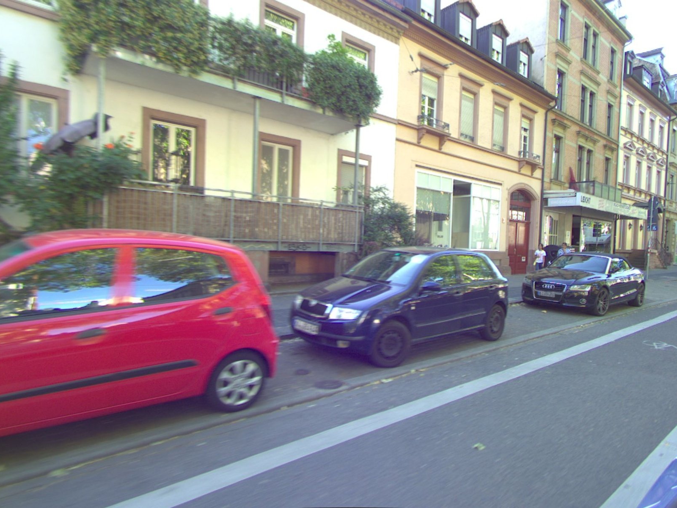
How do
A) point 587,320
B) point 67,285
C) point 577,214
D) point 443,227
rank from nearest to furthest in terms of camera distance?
point 67,285 < point 587,320 < point 443,227 < point 577,214

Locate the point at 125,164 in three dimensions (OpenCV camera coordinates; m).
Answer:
(-3.67, -1.49, 7.36)

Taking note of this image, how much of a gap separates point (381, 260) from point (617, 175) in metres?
26.9

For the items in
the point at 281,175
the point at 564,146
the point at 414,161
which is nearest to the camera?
the point at 281,175

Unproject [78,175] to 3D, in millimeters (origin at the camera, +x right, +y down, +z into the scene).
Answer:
(-4131, -1196, 6805)

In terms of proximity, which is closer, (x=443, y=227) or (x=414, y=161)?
(x=414, y=161)

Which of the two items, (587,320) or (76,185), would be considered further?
(587,320)

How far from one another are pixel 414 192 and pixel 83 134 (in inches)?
386

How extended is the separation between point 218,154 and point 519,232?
14971 millimetres

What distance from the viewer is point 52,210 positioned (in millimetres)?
6823

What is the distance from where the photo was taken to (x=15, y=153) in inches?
292

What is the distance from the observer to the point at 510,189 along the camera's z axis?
18.4m

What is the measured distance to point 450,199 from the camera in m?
15.9

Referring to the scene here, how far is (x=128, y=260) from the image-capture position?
10.9 ft

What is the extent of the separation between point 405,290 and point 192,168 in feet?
22.1

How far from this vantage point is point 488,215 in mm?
17610

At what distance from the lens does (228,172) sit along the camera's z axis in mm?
10354

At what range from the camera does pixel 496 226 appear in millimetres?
18001

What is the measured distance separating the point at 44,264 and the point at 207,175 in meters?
7.27

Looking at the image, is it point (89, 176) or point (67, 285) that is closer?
point (67, 285)

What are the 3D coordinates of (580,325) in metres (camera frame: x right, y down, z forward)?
(4.84, 1.38, 8.26)

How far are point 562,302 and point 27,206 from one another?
34.1 feet

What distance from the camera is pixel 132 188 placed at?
303 inches
